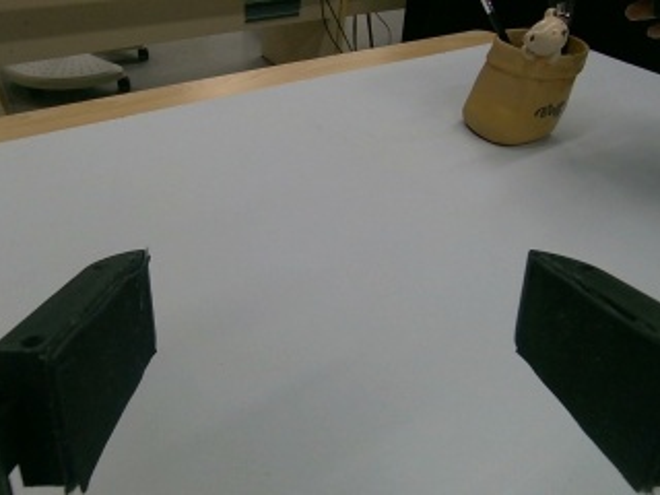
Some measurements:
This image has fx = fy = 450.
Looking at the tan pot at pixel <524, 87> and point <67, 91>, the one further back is point <67, 91>.
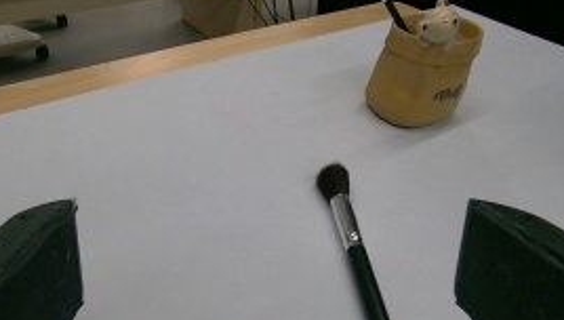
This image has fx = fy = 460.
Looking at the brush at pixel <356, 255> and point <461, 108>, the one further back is point <461, 108>.
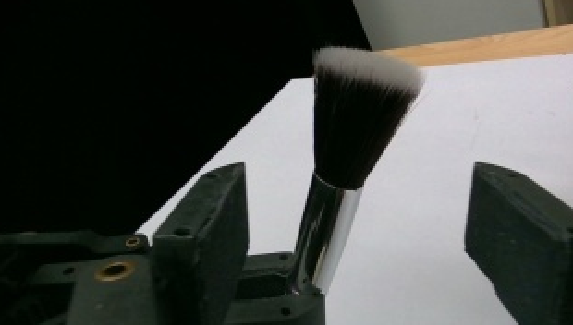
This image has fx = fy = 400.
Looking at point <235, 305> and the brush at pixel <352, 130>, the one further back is point <235, 305>.
